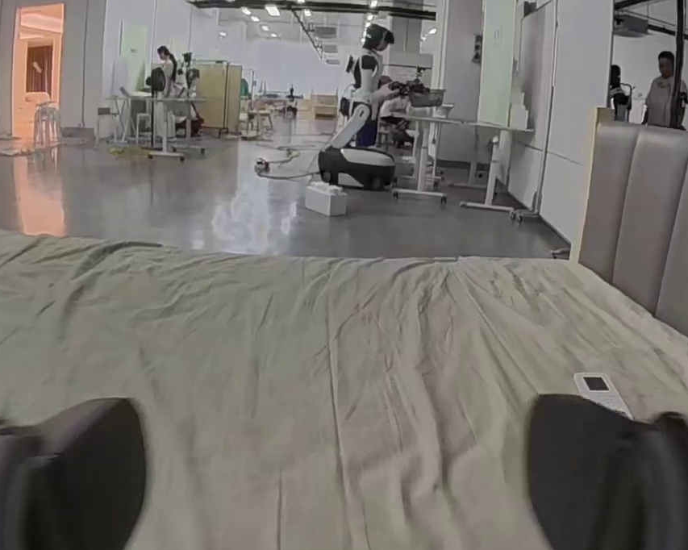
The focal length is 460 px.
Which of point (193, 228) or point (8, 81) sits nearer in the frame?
point (193, 228)

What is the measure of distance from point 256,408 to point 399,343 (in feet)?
0.819

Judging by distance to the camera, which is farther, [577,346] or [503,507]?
[577,346]

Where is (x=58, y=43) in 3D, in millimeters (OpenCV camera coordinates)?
(-4657, -3544, 5770)

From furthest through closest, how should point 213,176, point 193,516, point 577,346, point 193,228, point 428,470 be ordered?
point 213,176 → point 193,228 → point 577,346 → point 428,470 → point 193,516

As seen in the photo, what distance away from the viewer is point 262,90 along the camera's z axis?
21.678 ft

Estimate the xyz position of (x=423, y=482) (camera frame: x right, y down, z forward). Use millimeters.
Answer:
(78, 207, 424)

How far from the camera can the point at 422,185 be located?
413.9cm

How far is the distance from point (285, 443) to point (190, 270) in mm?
510

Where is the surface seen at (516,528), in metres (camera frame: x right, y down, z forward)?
(0.155, 0.237, 0.365)

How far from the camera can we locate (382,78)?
3917 mm

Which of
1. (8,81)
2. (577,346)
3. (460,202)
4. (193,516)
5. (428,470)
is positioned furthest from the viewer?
(8,81)

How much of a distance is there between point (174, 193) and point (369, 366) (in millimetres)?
3515

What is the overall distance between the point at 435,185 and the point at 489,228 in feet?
5.056

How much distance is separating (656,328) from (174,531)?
77.7 centimetres

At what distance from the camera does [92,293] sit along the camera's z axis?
727 millimetres

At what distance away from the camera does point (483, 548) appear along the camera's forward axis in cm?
34.7

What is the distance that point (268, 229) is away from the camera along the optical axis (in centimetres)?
290.3

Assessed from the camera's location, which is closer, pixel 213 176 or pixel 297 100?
pixel 213 176

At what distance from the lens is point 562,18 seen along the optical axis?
269.9 centimetres

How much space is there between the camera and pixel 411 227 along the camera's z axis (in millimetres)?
3157

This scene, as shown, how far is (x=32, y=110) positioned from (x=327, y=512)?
799.4 cm

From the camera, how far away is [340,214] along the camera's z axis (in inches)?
128.67
